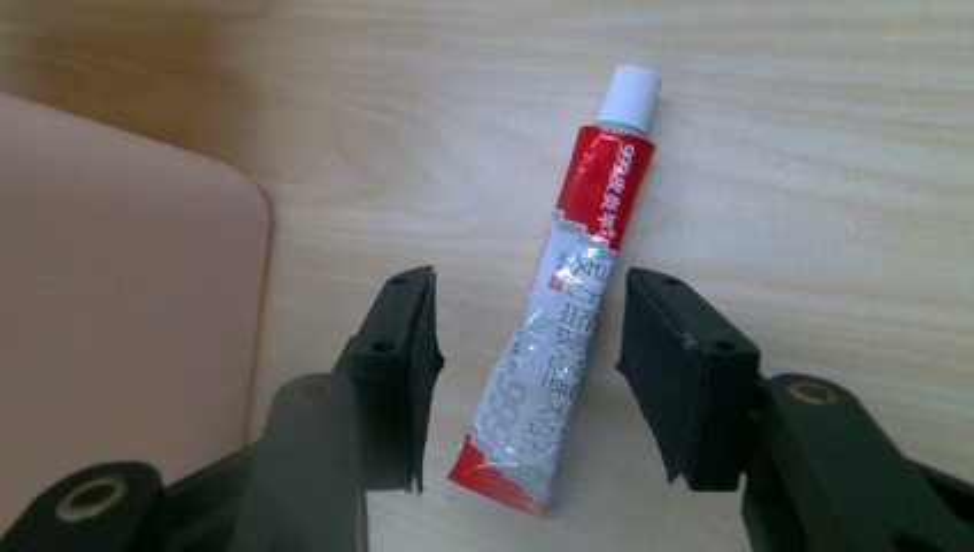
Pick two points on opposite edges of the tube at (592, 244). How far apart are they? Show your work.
Actual size ≈ 12.5 cm
Opposite edges: (495, 501), (656, 75)
Apparent size = √((656 − 495)² + (501 − 75)²) = 455 px
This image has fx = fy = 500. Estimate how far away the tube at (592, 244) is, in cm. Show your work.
Distance from the camera = focal length × actual size / apparent size = 500 × 12.5 / 455 = 13.7 cm
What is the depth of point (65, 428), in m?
0.120
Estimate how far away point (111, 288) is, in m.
0.126
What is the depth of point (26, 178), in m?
0.104
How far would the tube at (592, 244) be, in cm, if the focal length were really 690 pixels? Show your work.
Distance from the camera = focal length × actual size / apparent size = 690 × 12.5 / 455 = 19.0 cm
